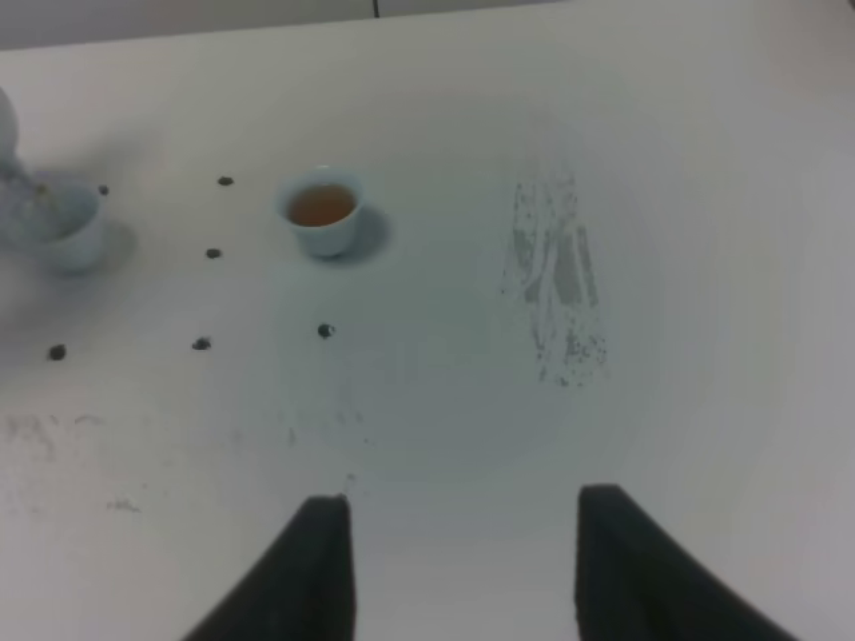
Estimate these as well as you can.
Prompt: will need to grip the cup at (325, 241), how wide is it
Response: 5.1 centimeters

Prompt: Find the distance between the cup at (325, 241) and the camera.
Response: 48.3 centimeters

